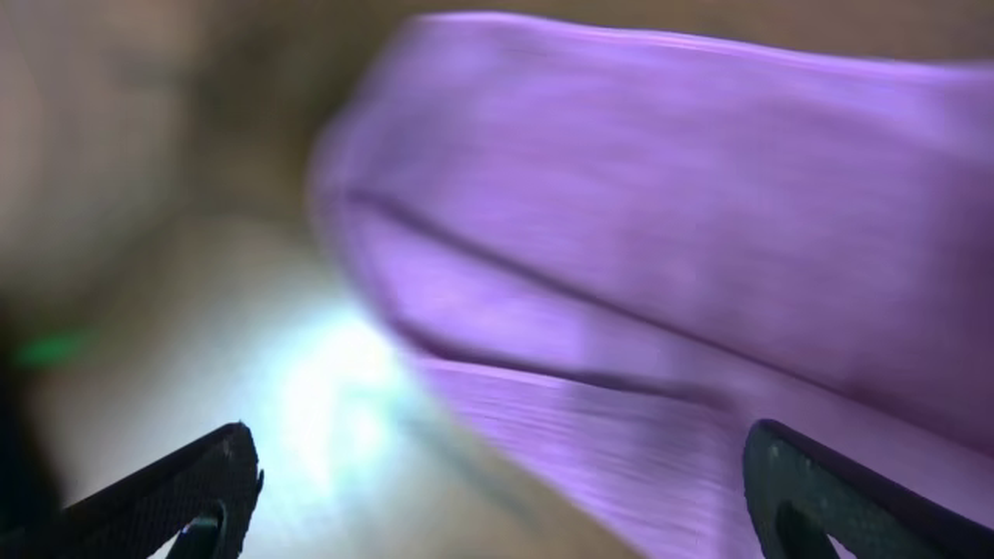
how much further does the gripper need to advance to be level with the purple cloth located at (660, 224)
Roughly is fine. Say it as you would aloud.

five inches

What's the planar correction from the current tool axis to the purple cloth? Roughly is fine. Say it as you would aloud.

right by three inches and up by zero inches

